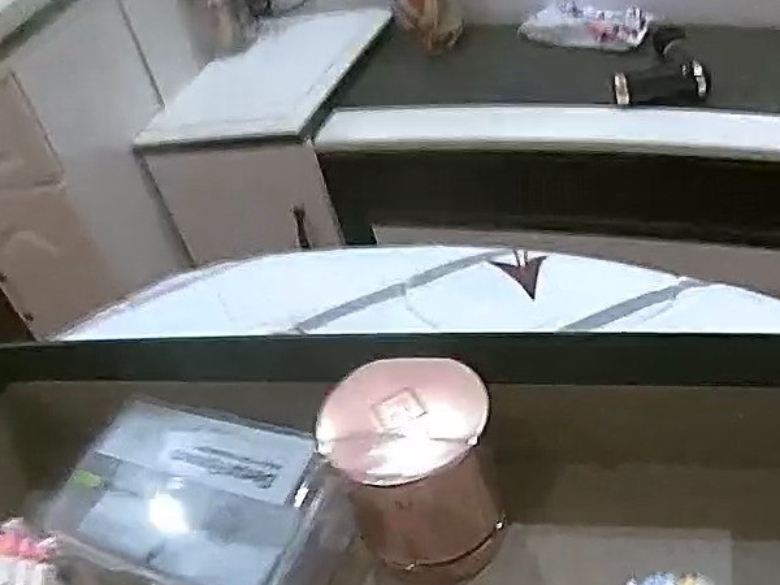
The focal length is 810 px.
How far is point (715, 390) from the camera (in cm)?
21.3
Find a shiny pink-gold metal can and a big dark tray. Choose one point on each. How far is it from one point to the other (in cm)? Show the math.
Shiny pink-gold metal can: at (410, 484), depth ≈ 19.6 cm
Big dark tray: at (393, 356), depth ≈ 22.8 cm
Difference across the image ≈ 3.3 cm
Depth difference = 22.8 - 19.6 = 3.2 cm
Total distance = √(difference across the image² + depth difference²) = √(3.3² + 3.2²) = 4.6 cm
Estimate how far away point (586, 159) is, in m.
0.954
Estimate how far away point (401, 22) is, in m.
1.256
